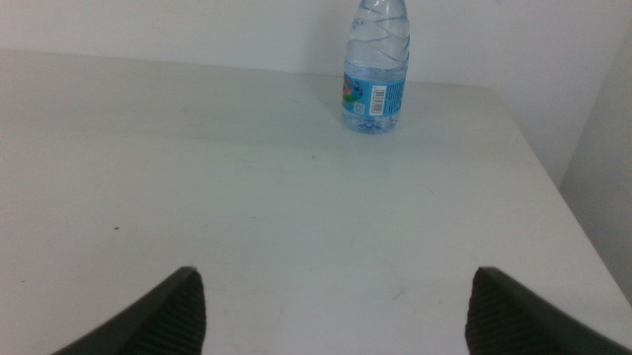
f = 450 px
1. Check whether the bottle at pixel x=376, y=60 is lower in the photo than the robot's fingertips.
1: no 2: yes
1
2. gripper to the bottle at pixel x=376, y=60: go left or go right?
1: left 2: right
2
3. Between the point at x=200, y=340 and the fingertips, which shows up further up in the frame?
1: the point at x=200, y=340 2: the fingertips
2
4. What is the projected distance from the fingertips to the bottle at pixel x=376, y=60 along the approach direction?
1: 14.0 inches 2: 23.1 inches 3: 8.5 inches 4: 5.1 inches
1
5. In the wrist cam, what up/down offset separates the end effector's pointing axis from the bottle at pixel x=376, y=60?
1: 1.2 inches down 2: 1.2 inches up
2
